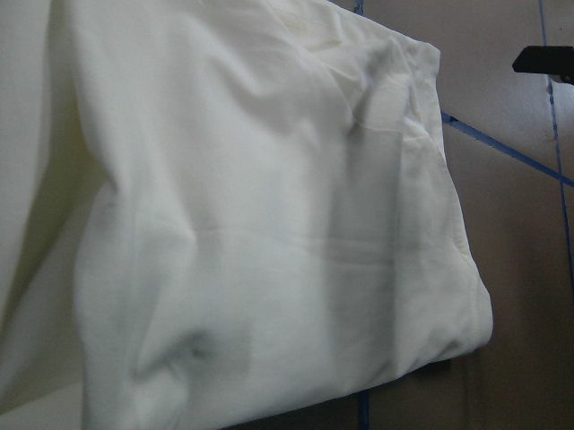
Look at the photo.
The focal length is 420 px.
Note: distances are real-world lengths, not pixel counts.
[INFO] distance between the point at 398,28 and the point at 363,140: 141 mm.
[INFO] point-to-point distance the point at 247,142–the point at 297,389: 144 mm.
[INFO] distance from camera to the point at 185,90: 223 mm.
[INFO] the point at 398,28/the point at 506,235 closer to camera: The point at 398,28.
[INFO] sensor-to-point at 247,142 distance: 243 mm.
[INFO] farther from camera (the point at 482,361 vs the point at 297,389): The point at 482,361.
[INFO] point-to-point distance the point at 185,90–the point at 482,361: 345 mm.
